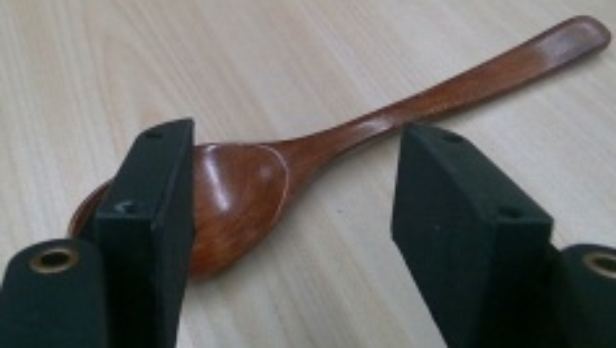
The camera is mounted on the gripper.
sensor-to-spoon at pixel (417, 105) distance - 7.2 inches.
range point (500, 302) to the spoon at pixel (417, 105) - 4.5 inches.
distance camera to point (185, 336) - 6.3 inches.
